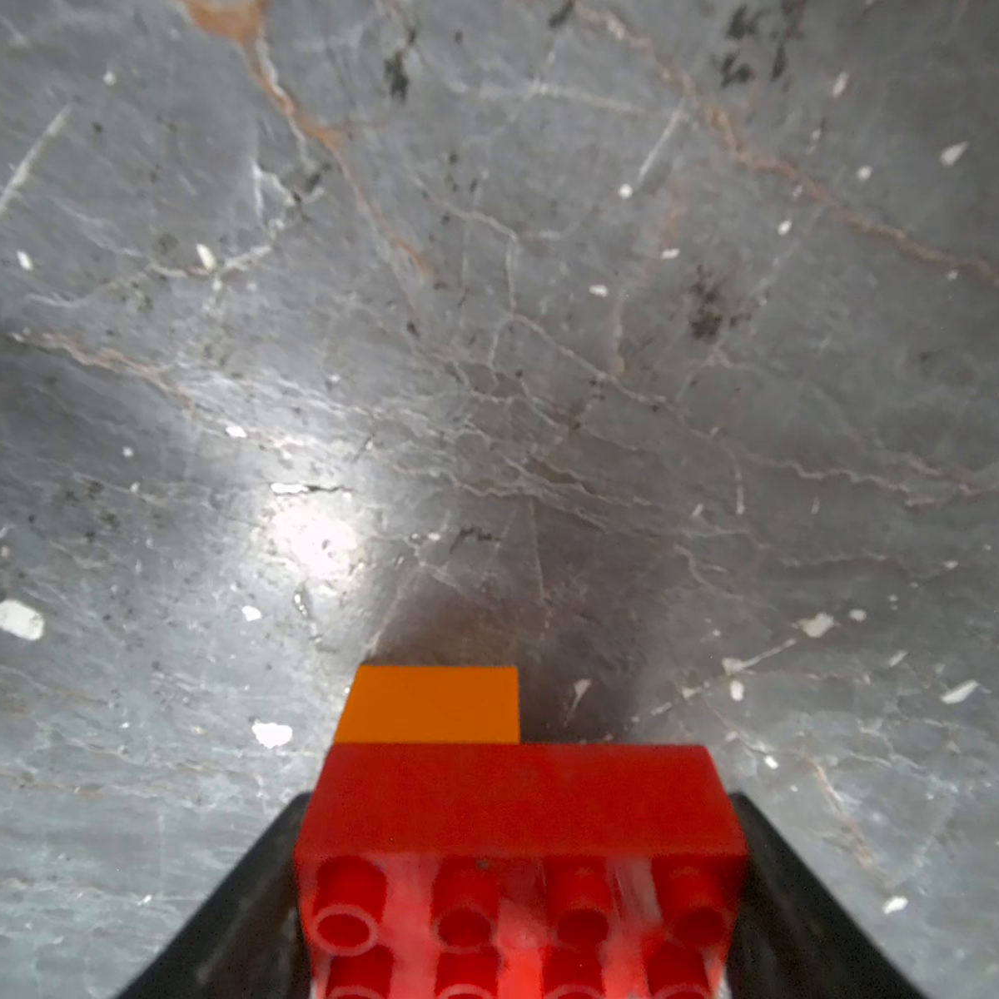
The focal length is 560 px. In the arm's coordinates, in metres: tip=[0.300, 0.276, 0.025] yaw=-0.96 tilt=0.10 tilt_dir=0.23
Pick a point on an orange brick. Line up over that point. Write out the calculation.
Orange brick: pixel (430, 704)
Going straight down, the gripper lands at: (531, 820)
Gap right in the picture: about -0.018 m
Gap up in the picture: about 0.013 m
Picture right, in the arm's axes = (cos(yaw), sin(yaw)) = (cos(-0.96), sin(-0.96)) = (0.574, -0.819)
Picture up, in the arm's axes = (-sin(yaw), cos(yaw)) = (0.819, 0.574)
Move = gap right * picture right + gap up * picture up = -0.018 * (0.574, -0.819) + 0.013 * (0.819, 0.574) = (0.000, 0.022) m
Target = tip + move = (0.300, 0.276) + (0.000, 0.022) = (0.300, 0.298) m
Distance to move = sqrt(0.000^2 + 0.022^2) = 0.022 m
Lined up before the move (within 0.02 m)? 0.022 >= 0.02, so no
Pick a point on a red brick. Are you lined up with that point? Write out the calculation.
Red brick: pixel (515, 804)
Going straight down, the gripper lands at: (531, 820)
Gap right in the picture: about -0.002 m
Gap up in the picture: about 0.013 m
Picture right, in the arm's axes = (cos(yaw), sin(yaw)) = (cos(-0.96), sin(-0.96)) = (0.574, -0.819)
Picture up, in the arm's axes = (-sin(yaw), cos(yaw)) = (0.819, 0.574)
Move = gap right * picture right + gap up * picture up = -0.002 * (0.574, -0.819) + 0.013 * (0.819, 0.574) = (0.009, 0.009) m
Target = tip + move = (0.300, 0.276) + (0.009, 0.009) = (0.309, 0.285) m
Distance to move = sqrt(0.009^2 + 0.009^2) = 0.013 m
Lined up (within 0.02 m)? 0.013 < 0.02, so yes
